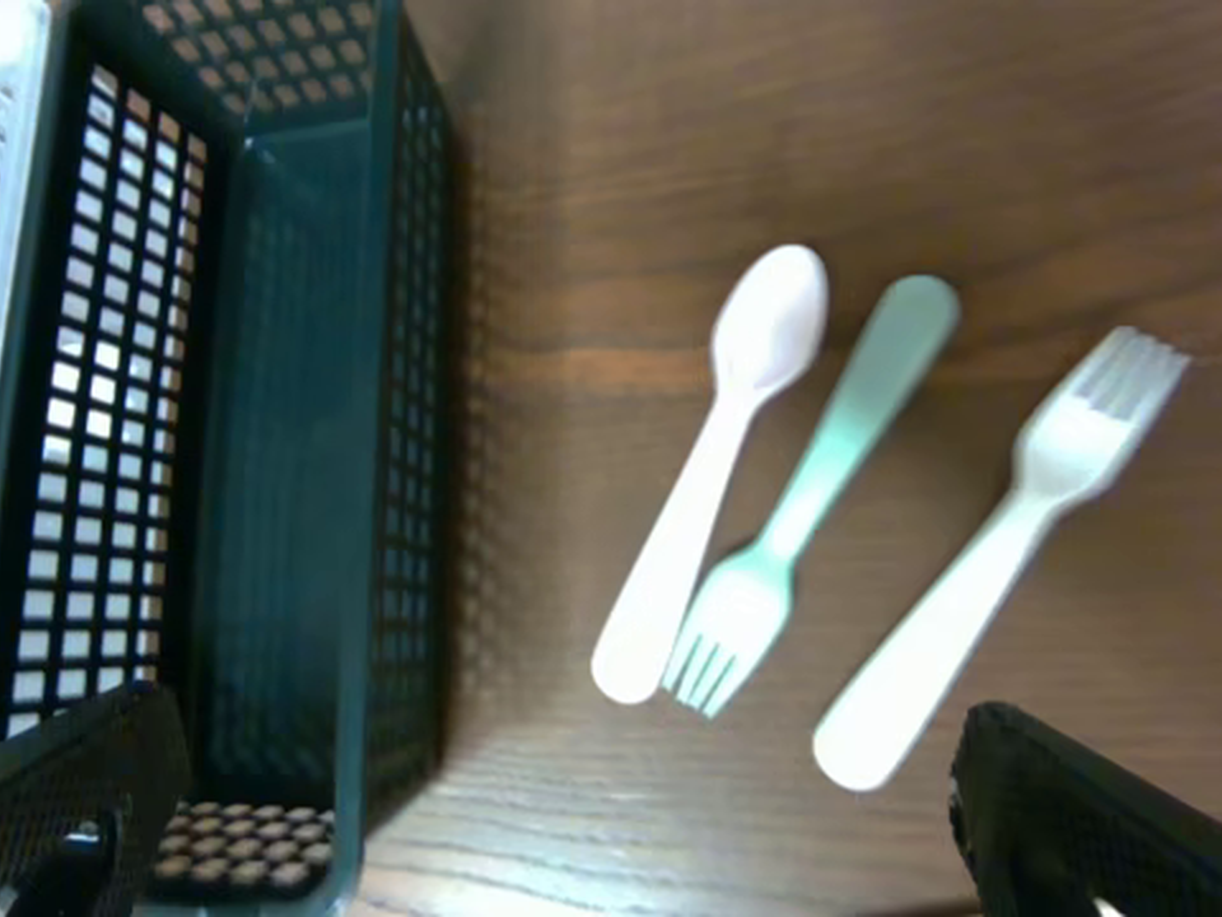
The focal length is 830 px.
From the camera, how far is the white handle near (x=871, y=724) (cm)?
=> About 25.2 centimetres.
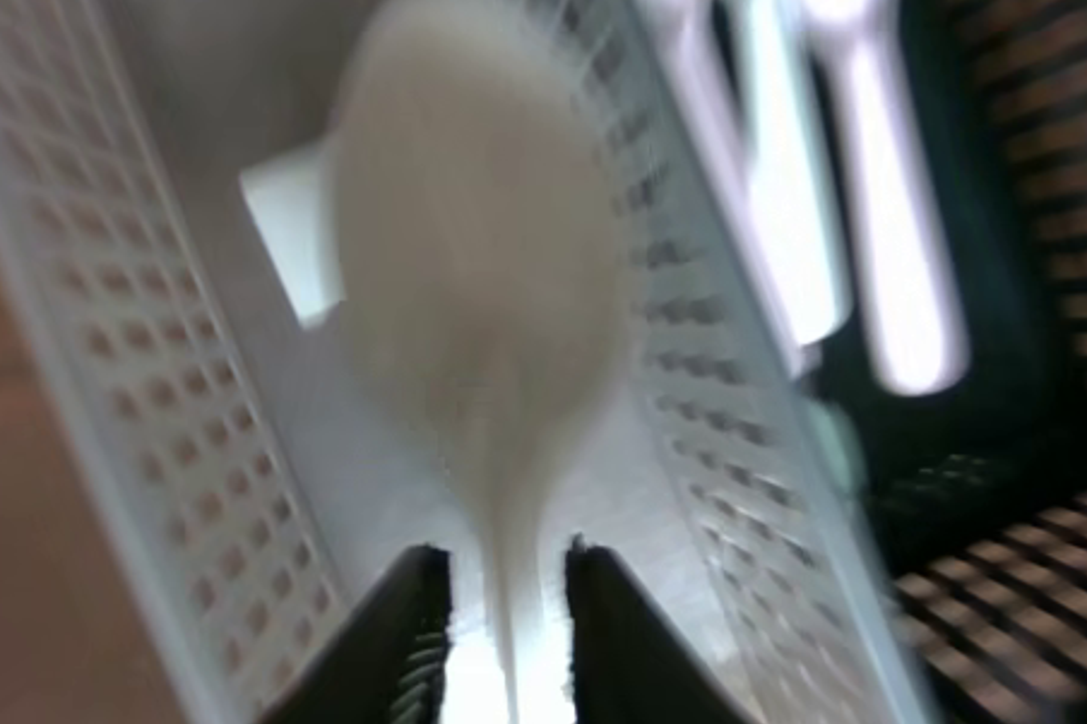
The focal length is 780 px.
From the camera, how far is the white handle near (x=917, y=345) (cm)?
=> About 23.6 centimetres.
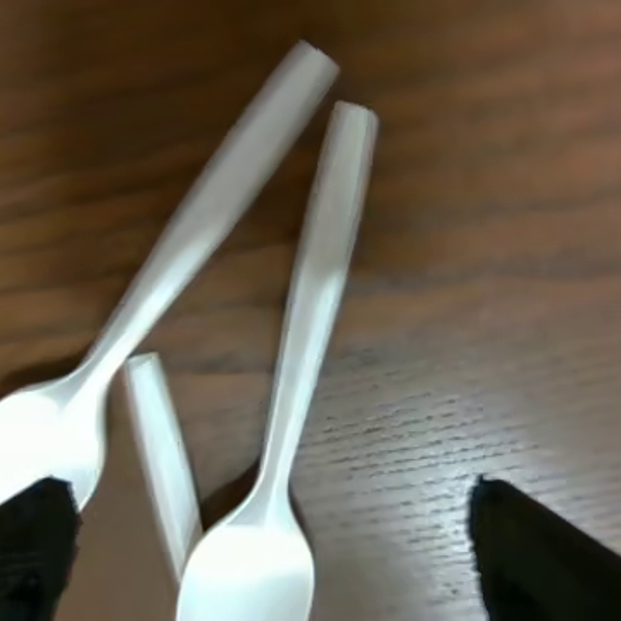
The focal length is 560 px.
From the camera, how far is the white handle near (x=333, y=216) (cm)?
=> About 14.0 centimetres.
